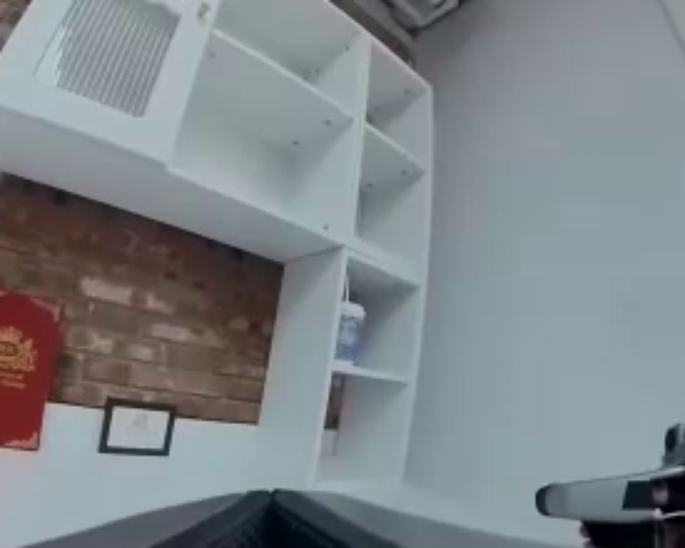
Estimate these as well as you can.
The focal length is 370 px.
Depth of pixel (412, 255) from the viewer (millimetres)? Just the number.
1035
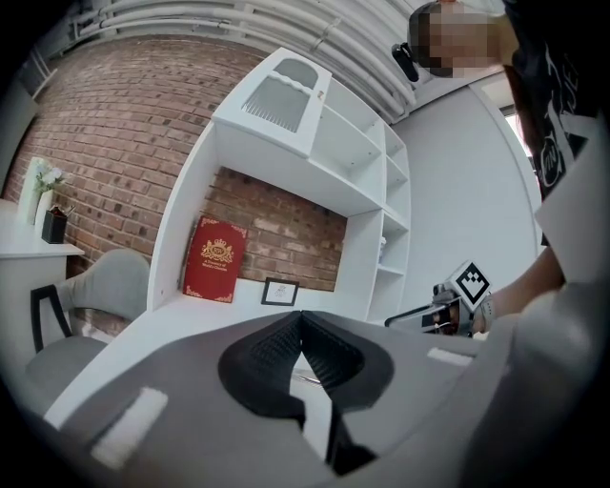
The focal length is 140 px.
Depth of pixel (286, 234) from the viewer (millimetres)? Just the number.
708
